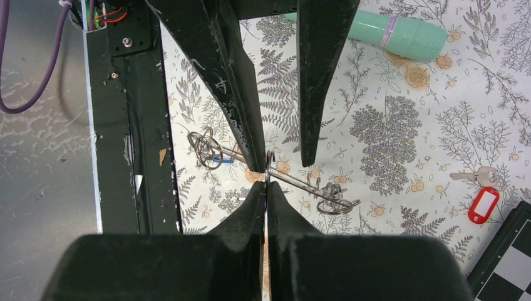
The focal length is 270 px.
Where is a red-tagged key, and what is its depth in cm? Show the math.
Pixel: (483, 205)
Edge pixels: (474, 222), (493, 188)
Apparent size = √((493 - 474)² + (222 - 188)²) = 39 px
True size ≈ 4.8 cm
Depth = focal length · true size / apparent size = 270 · 4.8 / 39 = 33.2 cm
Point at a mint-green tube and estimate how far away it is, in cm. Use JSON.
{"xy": [410, 37], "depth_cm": 32.1}
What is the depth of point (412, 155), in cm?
34.8
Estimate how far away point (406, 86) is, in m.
0.356
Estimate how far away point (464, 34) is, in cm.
35.1
